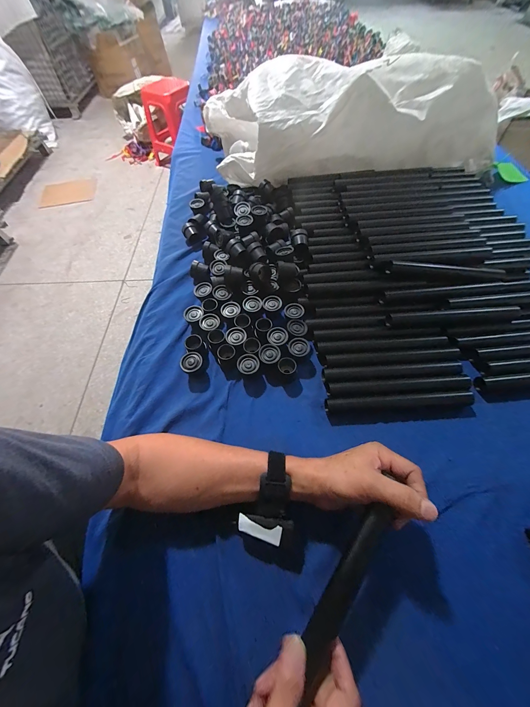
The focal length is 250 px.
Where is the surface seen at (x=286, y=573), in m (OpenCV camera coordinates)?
(0.026, 0.265, 0.296)

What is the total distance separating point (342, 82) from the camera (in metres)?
0.54

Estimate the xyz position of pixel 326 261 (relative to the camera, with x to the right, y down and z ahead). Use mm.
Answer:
(122, -183, 489)

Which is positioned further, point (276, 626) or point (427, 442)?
point (427, 442)

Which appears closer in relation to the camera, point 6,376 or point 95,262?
point 6,376

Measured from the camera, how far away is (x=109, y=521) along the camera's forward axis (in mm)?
323

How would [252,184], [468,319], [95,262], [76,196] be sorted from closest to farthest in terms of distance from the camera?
[468,319]
[252,184]
[95,262]
[76,196]

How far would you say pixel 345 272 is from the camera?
0.48 m

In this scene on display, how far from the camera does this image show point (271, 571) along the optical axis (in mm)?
298

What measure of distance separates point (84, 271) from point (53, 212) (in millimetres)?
875

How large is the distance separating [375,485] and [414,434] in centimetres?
17.4

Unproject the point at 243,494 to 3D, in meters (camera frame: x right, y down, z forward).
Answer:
(-0.026, 0.171, 0.298)

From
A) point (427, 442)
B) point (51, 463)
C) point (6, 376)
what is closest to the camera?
point (51, 463)

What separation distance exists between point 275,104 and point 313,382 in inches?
24.05

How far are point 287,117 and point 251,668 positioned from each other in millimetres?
877

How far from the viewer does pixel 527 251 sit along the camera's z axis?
49.3cm

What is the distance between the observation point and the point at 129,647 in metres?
0.27

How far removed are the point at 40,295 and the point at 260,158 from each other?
65.58 inches

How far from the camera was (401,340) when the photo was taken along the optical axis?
424mm

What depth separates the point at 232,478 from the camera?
29.4 cm

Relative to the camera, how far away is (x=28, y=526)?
167 mm

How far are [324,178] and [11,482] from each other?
77.0cm

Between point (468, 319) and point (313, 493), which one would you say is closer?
point (313, 493)
